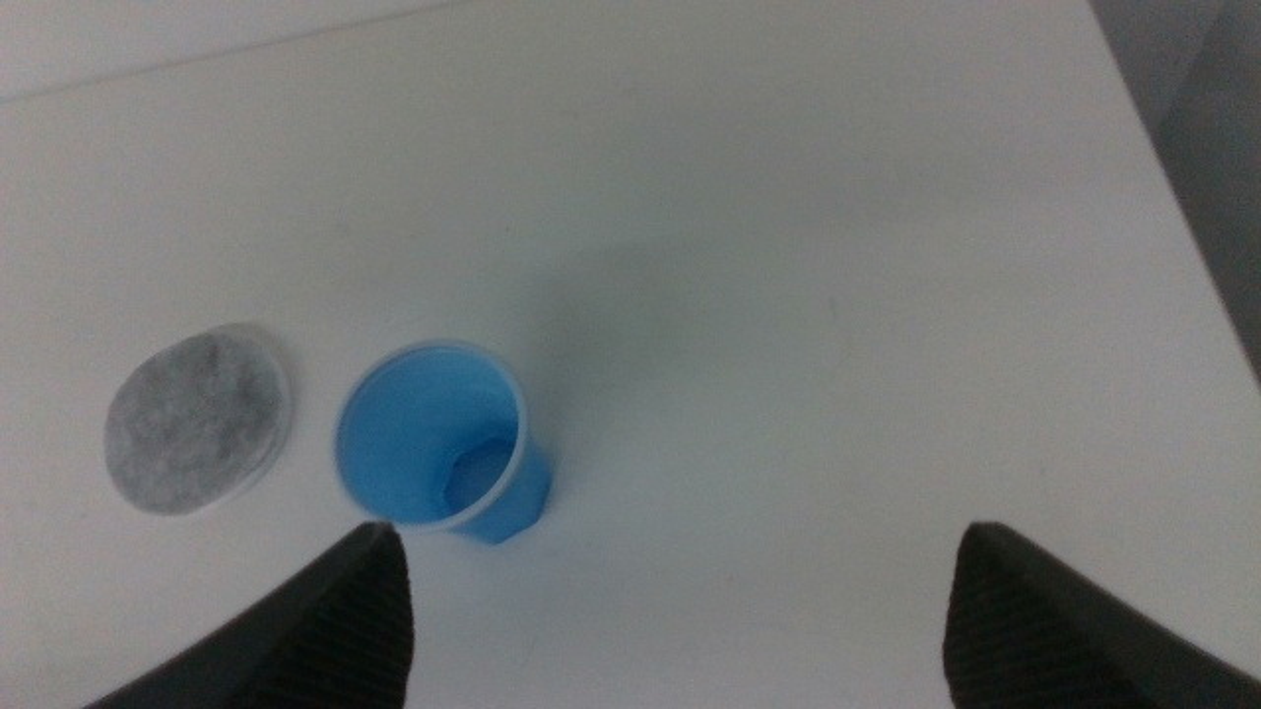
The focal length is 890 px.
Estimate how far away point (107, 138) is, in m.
0.519
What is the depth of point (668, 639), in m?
0.338
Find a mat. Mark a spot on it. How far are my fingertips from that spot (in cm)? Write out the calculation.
Where the fingertips would meet: at (672, 599), depth ~ 11.9 cm
Mat: at (198, 424), depth ~ 41.4 cm
Forward = object depth - fingertip depth = 41.4 - 11.9 = 29.5 cm
Right of the fingertips ~ -20.1 cm
Down from the fingertips ~ -0.2 cm
Straight-line distance = sqrt(forward**2 + right**2 + down**2) = sqrt(29.5**2 + (-20.1)**2 + (-0.2)**2) = 35.7 cm
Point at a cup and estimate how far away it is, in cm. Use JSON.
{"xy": [444, 444], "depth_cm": 36.5}
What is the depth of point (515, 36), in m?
0.493
